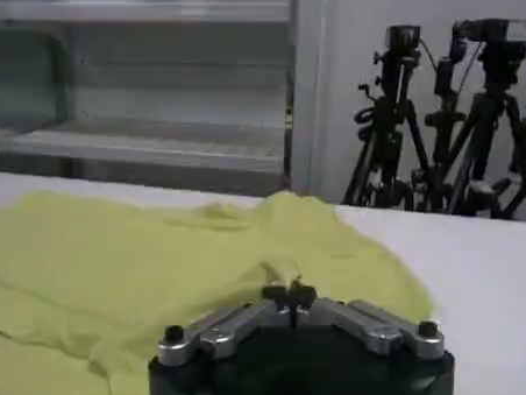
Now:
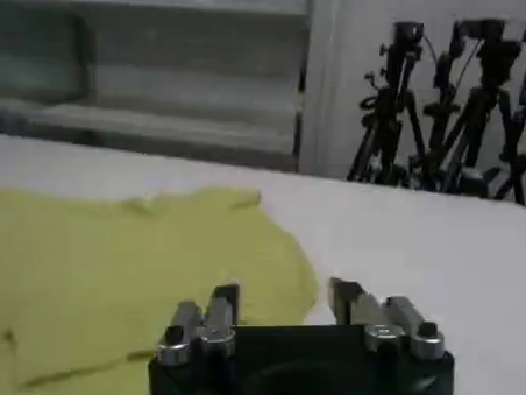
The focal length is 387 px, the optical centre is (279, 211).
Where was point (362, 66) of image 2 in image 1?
[355, 77]
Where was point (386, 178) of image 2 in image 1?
[389, 196]
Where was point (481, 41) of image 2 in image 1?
[482, 43]
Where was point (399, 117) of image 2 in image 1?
[399, 129]
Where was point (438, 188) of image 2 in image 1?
[444, 204]
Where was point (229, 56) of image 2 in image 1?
[214, 72]
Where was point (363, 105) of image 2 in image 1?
[359, 118]
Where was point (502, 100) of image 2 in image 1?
[509, 106]
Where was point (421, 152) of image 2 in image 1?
[425, 165]
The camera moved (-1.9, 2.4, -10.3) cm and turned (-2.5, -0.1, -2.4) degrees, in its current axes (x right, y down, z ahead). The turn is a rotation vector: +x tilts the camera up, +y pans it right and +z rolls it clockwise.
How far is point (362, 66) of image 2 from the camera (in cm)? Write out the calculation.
Same point in image 1: (355, 77)
Lens distortion: small
Without the rotation = (355, 77) rotated by (2.5, 0.1, 2.4) degrees = (363, 61)
Parallax in y = 61 - 66 = -5 px, too small to triangulate
Depth by eye ≈ 145.3 cm
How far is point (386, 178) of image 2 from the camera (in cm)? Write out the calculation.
Same point in image 1: (389, 196)
Lens distortion: small
Without the rotation = (389, 196) rotated by (2.5, 0.1, 2.4) degrees = (391, 184)
Parallax in y = 184 - 178 = 6 px, too small to triangulate
Depth by eye ≈ 109.6 cm
